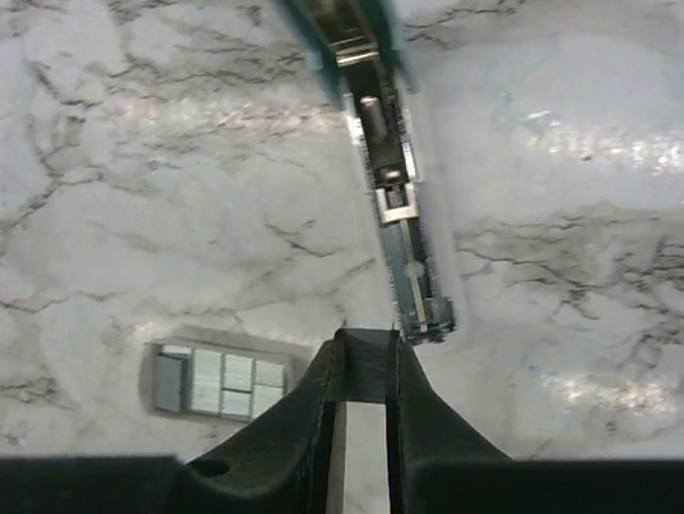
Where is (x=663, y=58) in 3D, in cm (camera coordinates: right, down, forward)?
(11.2, -6.9, 19.9)

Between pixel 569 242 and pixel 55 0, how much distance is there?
8.63 inches

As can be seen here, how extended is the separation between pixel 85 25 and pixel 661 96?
218 millimetres

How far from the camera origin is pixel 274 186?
234mm

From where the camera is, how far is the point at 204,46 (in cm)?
23.4

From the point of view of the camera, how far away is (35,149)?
254mm

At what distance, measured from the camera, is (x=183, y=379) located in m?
0.241

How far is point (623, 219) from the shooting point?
20.7 cm

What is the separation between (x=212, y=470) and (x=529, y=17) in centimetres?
19.3

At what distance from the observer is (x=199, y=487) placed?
0.042 metres

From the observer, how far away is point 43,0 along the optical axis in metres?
0.247

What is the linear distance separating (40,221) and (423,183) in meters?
0.159

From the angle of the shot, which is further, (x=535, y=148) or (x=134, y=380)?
(x=134, y=380)

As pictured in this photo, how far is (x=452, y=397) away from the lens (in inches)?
8.95

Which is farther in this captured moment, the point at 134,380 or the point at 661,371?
the point at 134,380

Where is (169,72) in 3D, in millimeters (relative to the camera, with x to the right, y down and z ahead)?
(-66, -71, 238)

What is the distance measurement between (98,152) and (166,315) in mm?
70

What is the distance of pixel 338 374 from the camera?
12.0 centimetres

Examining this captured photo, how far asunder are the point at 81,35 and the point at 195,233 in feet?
0.292

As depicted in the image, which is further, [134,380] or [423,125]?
[134,380]

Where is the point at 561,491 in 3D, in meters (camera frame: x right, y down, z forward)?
(0.012, 0.013, 0.032)
